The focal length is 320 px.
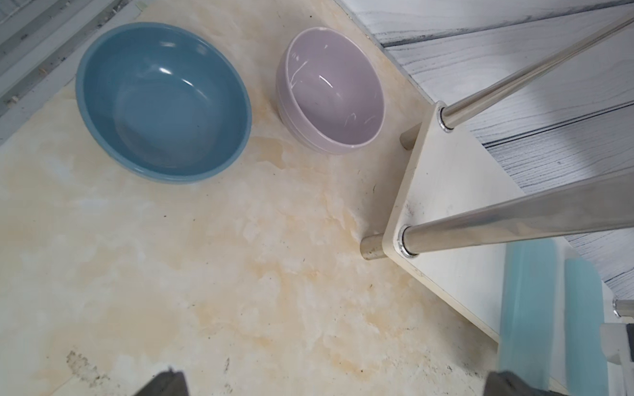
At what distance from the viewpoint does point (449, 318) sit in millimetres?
403

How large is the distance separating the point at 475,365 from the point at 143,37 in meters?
0.488

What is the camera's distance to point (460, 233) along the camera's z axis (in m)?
0.250

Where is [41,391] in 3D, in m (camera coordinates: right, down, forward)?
(-0.171, 0.112, 0.204)

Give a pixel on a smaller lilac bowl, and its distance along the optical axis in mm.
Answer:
(330, 92), 348 mm

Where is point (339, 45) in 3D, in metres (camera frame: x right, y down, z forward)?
(0.024, -0.142, 0.322)

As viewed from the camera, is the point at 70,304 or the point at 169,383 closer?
the point at 169,383

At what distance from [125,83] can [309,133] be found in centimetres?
14.8

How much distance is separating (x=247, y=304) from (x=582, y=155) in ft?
1.720

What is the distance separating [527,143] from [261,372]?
1.601 feet

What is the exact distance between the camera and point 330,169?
355mm

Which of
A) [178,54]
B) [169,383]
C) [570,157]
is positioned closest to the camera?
[169,383]

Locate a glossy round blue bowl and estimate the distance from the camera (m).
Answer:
(163, 103), 0.272 m

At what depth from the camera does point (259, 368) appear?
10.76 inches

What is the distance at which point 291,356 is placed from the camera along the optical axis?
289mm

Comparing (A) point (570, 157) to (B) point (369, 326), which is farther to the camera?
(A) point (570, 157)

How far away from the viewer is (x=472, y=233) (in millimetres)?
241

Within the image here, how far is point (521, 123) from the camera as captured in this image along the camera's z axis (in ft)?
1.550

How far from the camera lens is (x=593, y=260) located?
0.652 m
